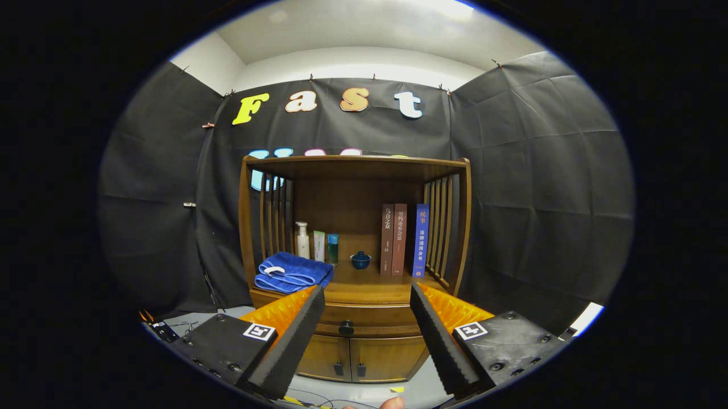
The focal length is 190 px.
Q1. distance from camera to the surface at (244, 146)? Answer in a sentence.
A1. The image puts the surface at (244, 146) at a depth of 41.0 inches.

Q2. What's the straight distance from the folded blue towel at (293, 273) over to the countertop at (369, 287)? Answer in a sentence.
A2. The 3D distance between the folded blue towel at (293, 273) and the countertop at (369, 287) comes to 8.7 inches.

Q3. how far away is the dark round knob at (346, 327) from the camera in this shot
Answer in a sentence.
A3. The range from the camera to the dark round knob at (346, 327) is 14.1 inches.

